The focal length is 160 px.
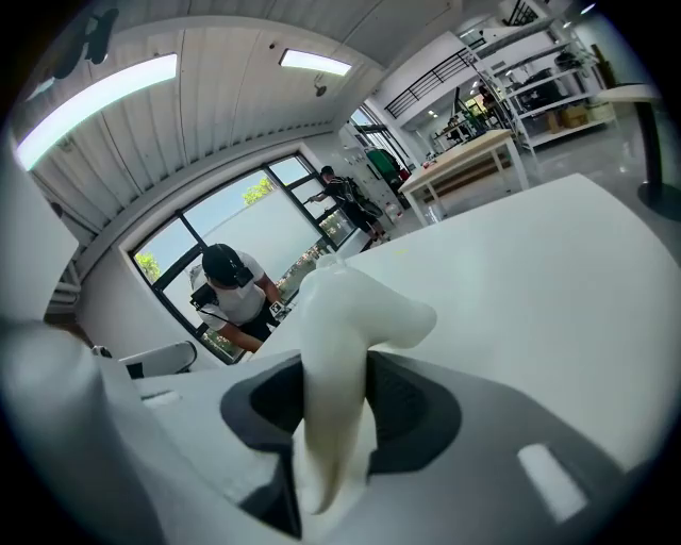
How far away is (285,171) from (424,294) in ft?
11.548

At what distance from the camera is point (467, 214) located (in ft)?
0.863

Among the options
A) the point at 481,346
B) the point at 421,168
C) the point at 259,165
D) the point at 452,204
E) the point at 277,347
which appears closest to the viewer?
the point at 481,346

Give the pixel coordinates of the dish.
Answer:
(343, 331)

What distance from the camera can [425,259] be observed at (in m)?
0.269

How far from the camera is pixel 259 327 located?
3.613ft

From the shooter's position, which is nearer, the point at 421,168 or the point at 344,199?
the point at 421,168

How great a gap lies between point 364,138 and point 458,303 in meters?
5.512

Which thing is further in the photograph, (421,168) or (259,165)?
(259,165)

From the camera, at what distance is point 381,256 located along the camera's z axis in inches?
16.25

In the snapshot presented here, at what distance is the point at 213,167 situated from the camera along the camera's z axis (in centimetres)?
167.1

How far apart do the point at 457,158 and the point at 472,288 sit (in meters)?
1.274

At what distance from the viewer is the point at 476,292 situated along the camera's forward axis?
5.99 inches

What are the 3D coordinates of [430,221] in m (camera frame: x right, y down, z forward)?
(1.240, -0.725, 2.067)

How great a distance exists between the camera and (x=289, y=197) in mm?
2698

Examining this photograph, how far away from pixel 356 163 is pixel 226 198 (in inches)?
96.40

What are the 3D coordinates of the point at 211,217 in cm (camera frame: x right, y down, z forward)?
(-195.9, -82.1, 192.6)

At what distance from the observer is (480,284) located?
15.3 cm
